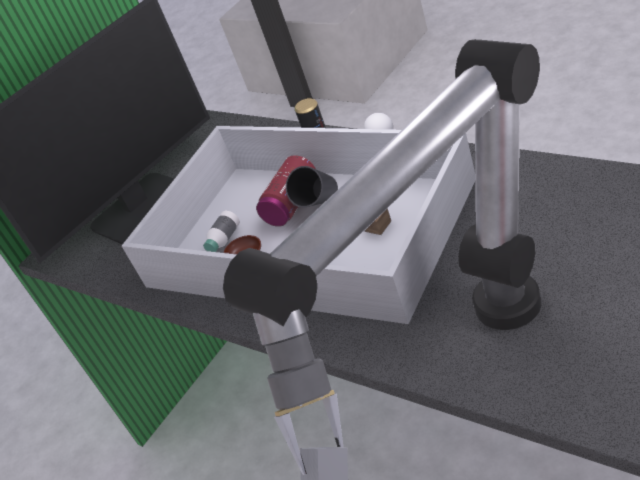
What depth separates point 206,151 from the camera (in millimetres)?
1946

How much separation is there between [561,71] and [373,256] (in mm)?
1864

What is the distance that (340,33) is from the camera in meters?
3.268

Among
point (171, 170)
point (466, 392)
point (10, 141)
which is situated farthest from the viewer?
point (171, 170)

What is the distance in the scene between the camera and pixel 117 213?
6.709 ft

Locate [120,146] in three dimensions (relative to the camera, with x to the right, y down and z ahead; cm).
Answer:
(-44.8, -21.0, 194.9)

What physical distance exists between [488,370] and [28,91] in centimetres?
105.8

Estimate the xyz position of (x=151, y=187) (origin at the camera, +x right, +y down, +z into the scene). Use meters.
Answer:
(-0.405, -0.126, 2.086)

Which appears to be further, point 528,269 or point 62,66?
point 62,66

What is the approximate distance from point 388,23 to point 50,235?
6.636 ft

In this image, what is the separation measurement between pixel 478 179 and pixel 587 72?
204.5cm

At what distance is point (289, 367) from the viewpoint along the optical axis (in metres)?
1.129

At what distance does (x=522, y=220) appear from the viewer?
1639 mm

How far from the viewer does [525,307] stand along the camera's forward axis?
143.1 centimetres

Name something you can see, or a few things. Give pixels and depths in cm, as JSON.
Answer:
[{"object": "cup", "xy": [309, 186], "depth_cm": 184.8}, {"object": "monitor", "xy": [97, 133], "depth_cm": 189.6}]

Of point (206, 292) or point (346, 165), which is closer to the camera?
point (206, 292)

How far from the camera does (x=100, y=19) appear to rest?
6.846 ft

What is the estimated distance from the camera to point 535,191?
1.689 meters
